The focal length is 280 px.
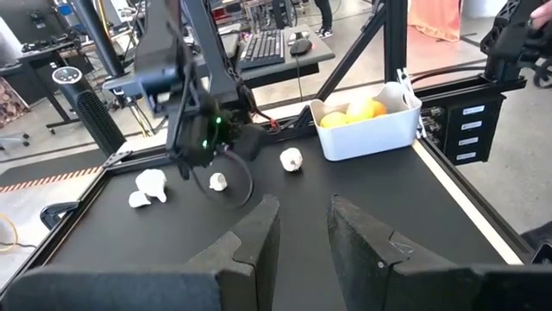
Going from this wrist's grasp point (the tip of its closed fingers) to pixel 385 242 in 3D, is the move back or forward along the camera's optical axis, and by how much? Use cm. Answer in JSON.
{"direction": "back", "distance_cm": 4.2}

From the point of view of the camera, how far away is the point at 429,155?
1.650 ft

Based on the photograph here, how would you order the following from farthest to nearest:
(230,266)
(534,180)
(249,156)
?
(534,180), (249,156), (230,266)

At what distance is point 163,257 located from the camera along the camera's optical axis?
44.9 cm

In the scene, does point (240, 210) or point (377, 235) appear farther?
point (240, 210)

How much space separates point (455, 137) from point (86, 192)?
879 mm

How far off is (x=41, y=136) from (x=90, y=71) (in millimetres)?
1089

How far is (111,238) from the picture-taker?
0.513 metres

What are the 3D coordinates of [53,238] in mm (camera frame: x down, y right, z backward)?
(154, -430, -527)

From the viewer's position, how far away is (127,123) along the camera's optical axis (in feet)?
10.198

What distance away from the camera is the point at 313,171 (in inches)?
21.32

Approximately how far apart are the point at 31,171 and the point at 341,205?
3797 mm

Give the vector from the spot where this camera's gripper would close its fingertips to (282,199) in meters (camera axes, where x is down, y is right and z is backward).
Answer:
(0.055, -0.003, -0.387)

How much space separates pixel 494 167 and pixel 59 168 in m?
3.632

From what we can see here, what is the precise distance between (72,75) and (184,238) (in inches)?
52.16

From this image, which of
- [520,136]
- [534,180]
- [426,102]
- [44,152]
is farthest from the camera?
[44,152]

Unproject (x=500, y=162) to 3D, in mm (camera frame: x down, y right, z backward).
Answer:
(26, 1241, -1544)

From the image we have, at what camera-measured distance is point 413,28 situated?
3950 mm

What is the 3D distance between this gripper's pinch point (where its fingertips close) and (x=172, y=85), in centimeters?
34.1

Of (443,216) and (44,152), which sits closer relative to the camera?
(443,216)

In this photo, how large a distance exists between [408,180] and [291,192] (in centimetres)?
20.0

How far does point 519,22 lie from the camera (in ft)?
1.735

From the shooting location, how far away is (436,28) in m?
3.472

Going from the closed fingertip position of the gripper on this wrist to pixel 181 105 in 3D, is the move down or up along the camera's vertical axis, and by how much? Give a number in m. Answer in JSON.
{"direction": "up", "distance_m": 0.093}

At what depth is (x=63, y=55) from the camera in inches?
134.99

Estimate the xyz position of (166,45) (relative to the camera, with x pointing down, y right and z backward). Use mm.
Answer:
(-155, -154, -381)

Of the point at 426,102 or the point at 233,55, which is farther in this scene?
the point at 233,55
